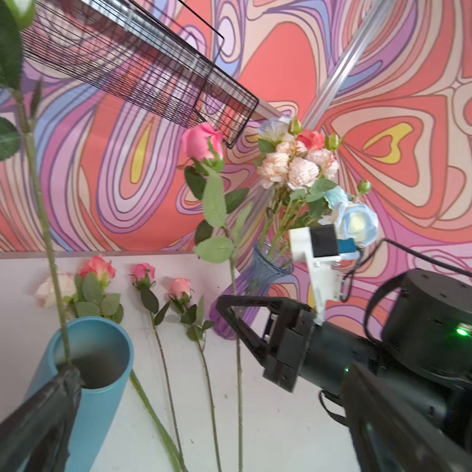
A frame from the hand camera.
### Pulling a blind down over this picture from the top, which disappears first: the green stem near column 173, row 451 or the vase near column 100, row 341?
the vase

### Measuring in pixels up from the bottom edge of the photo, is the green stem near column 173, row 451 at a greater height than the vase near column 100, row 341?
no

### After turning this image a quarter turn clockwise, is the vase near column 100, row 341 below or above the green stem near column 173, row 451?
above

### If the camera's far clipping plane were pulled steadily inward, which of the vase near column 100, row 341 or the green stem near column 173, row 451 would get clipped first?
the green stem

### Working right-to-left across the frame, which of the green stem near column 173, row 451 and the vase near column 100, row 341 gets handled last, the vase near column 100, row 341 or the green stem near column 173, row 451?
the vase

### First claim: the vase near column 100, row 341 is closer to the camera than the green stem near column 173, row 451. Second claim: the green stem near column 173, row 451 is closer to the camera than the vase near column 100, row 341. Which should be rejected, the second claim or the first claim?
the second claim

